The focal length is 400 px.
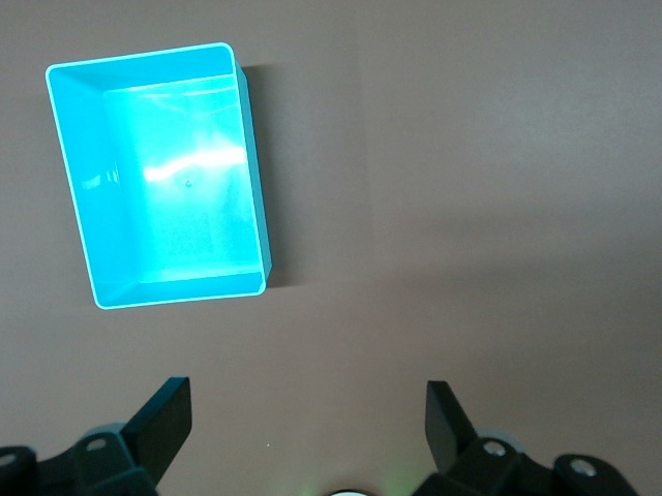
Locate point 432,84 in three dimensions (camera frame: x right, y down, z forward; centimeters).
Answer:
(14.4, -24.5, 58.1)

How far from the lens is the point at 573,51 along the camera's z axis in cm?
56.8

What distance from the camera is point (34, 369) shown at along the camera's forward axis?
67.8cm

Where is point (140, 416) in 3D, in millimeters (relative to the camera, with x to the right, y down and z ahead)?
(-59, 50, 121)

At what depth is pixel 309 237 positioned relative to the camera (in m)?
0.626

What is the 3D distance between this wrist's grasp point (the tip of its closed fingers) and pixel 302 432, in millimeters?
579

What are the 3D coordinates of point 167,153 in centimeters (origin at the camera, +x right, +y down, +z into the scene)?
(-25.6, -15.2, 61.1)

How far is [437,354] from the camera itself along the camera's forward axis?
2.145 ft

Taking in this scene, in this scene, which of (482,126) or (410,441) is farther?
(410,441)

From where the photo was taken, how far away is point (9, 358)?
0.675 m

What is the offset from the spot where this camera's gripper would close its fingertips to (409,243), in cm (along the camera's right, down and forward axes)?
(12.6, -7.6, 45.9)

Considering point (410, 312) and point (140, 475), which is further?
point (410, 312)

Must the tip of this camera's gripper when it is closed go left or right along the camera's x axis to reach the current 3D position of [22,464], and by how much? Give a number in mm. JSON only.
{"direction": "left", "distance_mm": 67}

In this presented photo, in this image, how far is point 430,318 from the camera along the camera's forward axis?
643mm

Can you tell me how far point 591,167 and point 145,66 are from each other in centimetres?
65.0

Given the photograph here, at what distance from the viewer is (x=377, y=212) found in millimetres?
616

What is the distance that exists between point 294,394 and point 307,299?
6.63 inches

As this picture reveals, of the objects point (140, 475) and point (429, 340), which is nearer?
point (140, 475)

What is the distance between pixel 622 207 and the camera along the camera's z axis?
1.983 ft

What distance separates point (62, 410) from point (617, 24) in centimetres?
106.3

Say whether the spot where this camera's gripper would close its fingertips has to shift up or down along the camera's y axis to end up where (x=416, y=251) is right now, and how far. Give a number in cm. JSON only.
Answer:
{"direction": "up", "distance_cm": 6.4}

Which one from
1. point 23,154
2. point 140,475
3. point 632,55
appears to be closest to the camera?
point 140,475

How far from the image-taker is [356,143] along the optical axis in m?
0.599

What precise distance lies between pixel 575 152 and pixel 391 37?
0.321 metres

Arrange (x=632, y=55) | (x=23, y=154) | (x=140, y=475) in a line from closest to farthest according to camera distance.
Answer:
(x=140, y=475) → (x=632, y=55) → (x=23, y=154)

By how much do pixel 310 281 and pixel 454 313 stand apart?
0.235 meters

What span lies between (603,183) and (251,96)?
1.781ft
